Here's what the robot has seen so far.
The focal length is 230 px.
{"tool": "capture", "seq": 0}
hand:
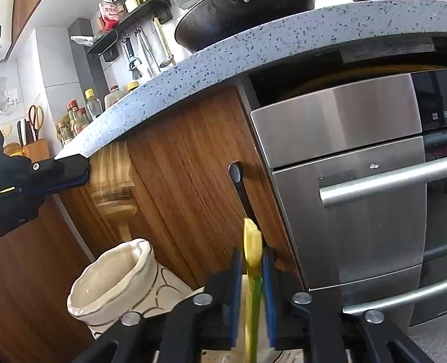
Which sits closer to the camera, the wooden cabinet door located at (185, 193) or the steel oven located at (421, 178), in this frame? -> The steel oven
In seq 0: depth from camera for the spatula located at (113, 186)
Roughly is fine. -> Around 0.36 meters
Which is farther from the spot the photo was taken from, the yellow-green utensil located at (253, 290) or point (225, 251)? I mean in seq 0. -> Point (225, 251)
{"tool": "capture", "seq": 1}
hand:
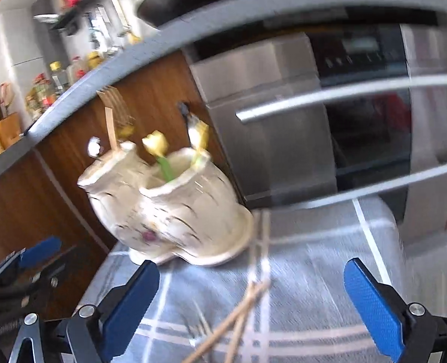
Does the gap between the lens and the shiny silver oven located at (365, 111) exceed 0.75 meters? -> No
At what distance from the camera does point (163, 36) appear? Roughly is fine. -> Around 0.31 meters
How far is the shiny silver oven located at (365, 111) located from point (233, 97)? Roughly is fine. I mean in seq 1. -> Around 0.25 meters
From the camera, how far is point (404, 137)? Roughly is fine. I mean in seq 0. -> Around 0.21 meters
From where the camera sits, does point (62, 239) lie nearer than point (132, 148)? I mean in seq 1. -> No
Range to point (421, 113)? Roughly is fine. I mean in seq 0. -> Around 0.19 meters
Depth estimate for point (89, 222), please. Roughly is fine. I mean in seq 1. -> Around 0.59 meters
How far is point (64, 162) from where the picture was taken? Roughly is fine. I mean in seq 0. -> Around 0.14 meters
